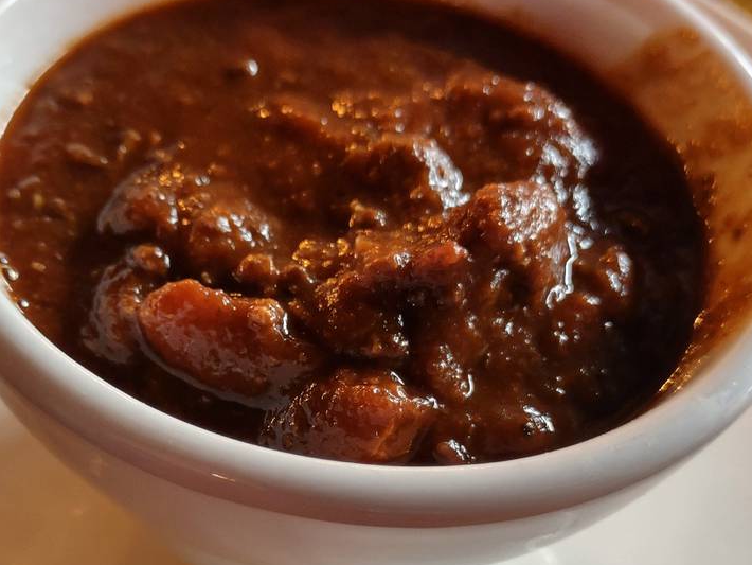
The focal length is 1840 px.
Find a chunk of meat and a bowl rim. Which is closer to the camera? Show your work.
Chunk of meat: at (226, 341), depth ≈ 20.5 cm
Bowl rim: at (314, 473), depth ≈ 18.2 cm
Compare the depths: 18.2 < 20.5
Closer to the camera: bowl rim
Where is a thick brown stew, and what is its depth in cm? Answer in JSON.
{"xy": [347, 229], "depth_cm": 22.7}
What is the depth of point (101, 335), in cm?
21.3
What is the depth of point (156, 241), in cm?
22.1
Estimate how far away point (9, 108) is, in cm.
23.5
